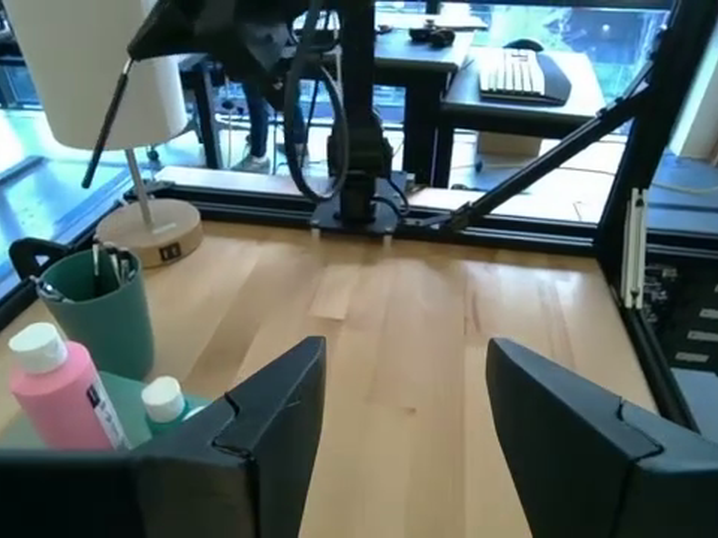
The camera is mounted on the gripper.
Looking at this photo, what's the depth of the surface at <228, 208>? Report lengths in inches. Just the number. 30.0
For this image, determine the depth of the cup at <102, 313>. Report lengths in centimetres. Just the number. 41.7
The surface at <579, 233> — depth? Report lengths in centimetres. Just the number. 71.0
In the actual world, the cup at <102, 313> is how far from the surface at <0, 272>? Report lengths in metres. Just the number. 2.110
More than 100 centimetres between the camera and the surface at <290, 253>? no
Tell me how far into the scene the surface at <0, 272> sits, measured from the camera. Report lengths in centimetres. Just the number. 206.4
